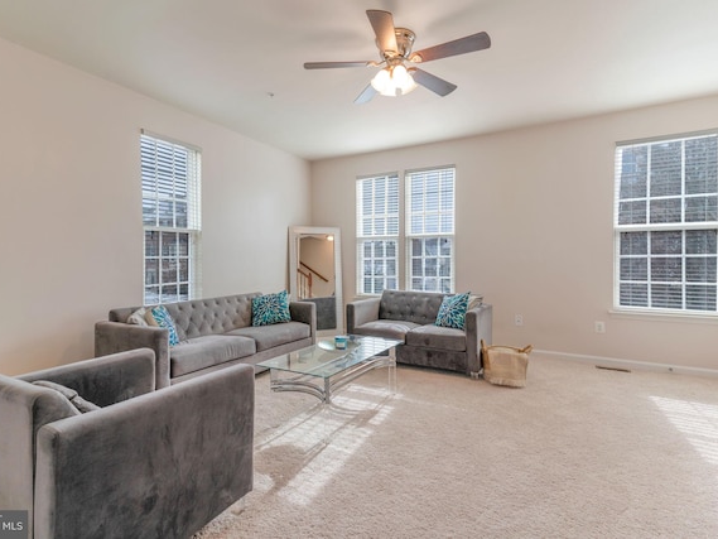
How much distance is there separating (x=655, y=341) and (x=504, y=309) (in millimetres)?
1554

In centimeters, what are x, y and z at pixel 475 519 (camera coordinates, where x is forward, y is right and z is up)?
(188, 54, -117)

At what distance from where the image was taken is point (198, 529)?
5.38ft

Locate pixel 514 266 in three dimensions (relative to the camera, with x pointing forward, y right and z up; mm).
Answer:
(5066, 1951, 33)

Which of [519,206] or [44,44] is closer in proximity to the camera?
[44,44]

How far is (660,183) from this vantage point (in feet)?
14.5

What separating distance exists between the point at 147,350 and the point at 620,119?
5.14 m

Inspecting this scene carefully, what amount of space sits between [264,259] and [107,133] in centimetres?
243

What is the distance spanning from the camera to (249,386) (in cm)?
188

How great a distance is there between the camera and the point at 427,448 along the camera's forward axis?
8.40ft

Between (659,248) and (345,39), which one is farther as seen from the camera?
(659,248)

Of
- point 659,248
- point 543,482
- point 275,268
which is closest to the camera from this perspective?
point 543,482

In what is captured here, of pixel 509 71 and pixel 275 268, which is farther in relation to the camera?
pixel 275 268

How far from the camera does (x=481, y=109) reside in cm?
429

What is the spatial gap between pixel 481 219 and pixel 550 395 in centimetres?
246

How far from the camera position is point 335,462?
2.37 metres

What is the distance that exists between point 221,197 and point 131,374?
3.08 m

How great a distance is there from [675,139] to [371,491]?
185 inches

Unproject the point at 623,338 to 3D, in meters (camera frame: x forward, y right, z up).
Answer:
(4.52, 2.95, -0.77)

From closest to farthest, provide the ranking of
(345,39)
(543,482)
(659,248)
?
1. (543,482)
2. (345,39)
3. (659,248)

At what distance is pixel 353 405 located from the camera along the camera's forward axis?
3.32 meters

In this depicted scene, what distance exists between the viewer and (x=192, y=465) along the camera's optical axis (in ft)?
5.19

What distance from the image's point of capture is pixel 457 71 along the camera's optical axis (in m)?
3.40
